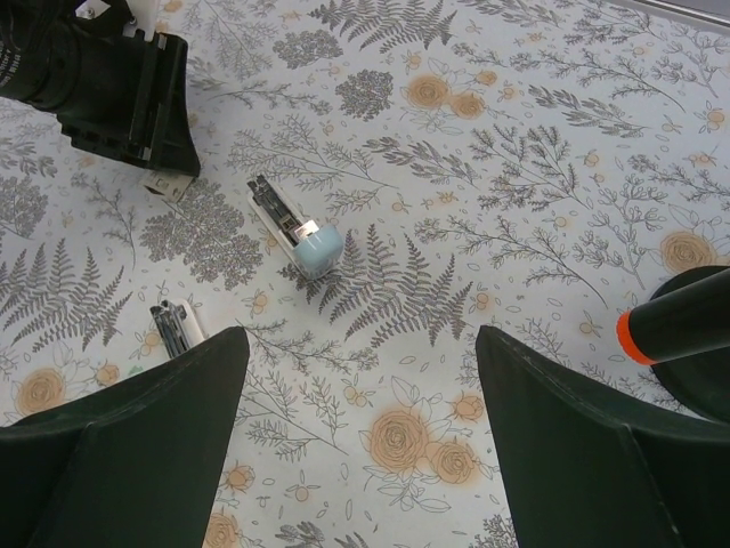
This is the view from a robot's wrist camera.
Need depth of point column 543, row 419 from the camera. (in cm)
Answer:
Approx. 9.5 cm
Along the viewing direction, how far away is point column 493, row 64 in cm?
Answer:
Approx. 43.0 cm
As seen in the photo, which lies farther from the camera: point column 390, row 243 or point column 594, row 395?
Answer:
Point column 390, row 243
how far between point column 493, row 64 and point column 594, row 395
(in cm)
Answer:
Approx. 42.0 cm
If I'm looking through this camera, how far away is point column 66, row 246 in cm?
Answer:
Approx. 40.6 cm
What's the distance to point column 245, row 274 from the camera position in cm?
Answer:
Approx. 37.7 cm
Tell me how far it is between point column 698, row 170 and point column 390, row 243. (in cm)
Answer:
Approx. 26.4 cm
